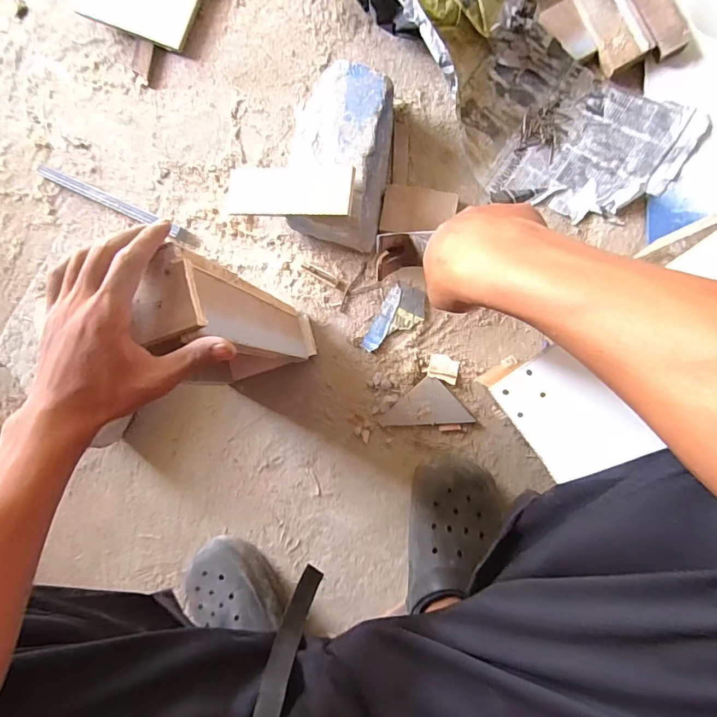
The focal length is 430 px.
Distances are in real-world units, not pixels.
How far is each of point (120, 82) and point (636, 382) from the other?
2.665ft

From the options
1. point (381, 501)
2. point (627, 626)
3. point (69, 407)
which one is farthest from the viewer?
point (381, 501)

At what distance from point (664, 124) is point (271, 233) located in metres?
0.517

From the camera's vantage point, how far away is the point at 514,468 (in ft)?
1.828

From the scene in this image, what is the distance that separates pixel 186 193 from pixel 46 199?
23.7 centimetres

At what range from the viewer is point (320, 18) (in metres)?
0.609

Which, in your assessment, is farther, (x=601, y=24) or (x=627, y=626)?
(x=601, y=24)

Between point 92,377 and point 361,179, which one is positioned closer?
point 92,377

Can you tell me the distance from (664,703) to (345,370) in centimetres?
45.7

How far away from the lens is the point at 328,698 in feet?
1.202

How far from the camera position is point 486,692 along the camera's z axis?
0.901 feet

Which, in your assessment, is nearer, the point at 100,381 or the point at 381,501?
the point at 100,381

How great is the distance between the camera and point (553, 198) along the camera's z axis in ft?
1.818

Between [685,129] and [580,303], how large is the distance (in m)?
0.509

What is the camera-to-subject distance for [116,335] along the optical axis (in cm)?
28.5

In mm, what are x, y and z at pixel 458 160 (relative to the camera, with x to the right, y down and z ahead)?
(134, -264, 571)

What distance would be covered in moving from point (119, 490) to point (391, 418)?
0.426m

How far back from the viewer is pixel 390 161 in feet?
1.912

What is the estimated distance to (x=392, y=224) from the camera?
56.7 cm

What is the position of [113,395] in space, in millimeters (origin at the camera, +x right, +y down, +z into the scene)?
(-167, 25, 290)

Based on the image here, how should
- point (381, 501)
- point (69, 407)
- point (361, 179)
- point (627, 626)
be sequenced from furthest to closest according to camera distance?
point (381, 501), point (361, 179), point (69, 407), point (627, 626)

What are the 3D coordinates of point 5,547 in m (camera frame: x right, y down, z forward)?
(-0.214, 0.115, 0.259)

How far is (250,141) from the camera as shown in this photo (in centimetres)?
62.3
